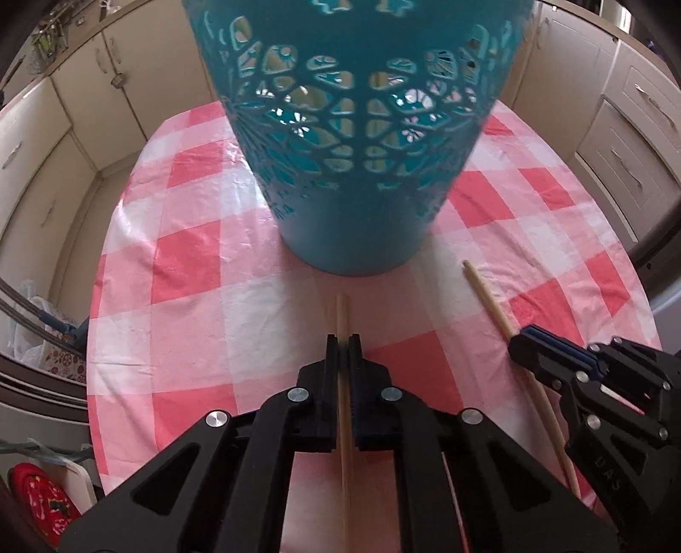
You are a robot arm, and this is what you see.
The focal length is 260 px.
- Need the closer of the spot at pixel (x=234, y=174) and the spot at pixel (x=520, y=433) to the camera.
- The spot at pixel (x=520, y=433)
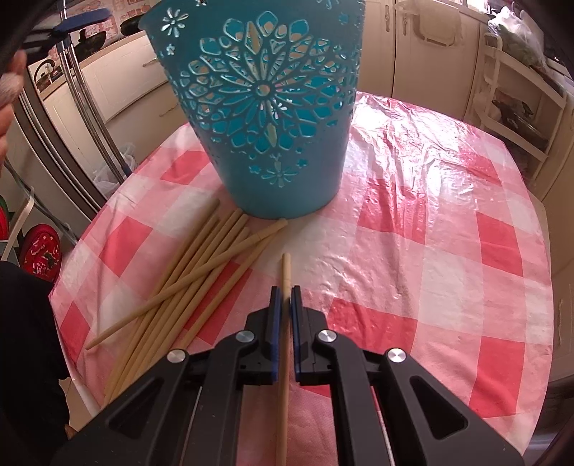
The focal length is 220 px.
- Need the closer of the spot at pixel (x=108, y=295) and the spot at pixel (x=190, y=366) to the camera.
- The spot at pixel (x=190, y=366)
